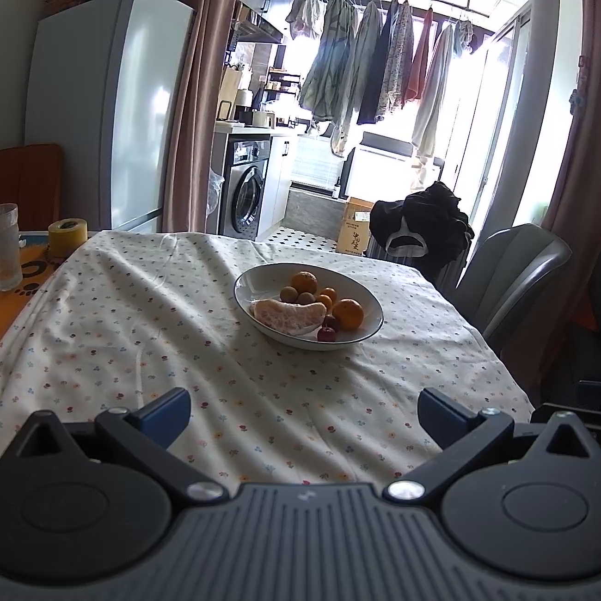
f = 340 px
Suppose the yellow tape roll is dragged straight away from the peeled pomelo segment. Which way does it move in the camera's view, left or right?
left

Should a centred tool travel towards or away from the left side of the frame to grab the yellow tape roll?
towards

